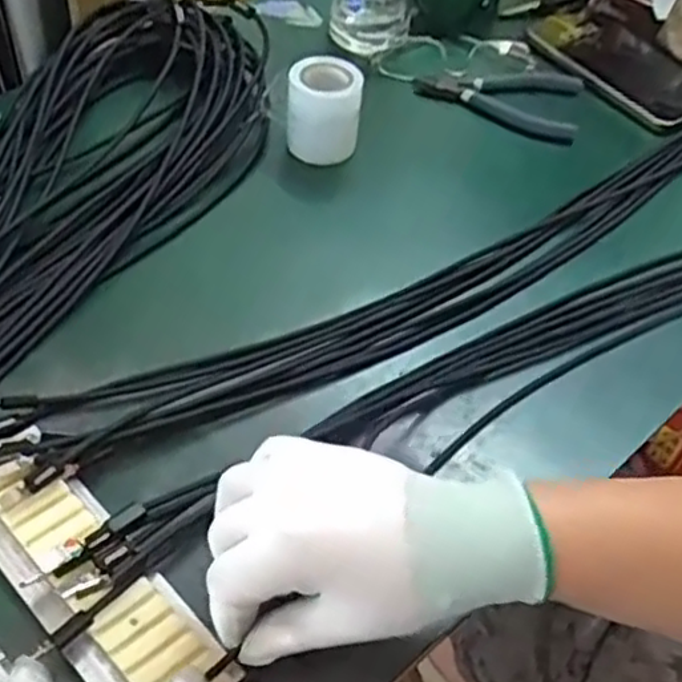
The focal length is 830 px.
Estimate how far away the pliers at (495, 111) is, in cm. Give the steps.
Edges: (417, 80), (574, 140)
True size across the view: about 13.2 cm
Apparent size = sqrt((574 - 417)^2 + (140 - 80)^2) = 168 px
Distance = focal length * true size / apparent size = 830 * 13.2 / 168 = 65.2 cm
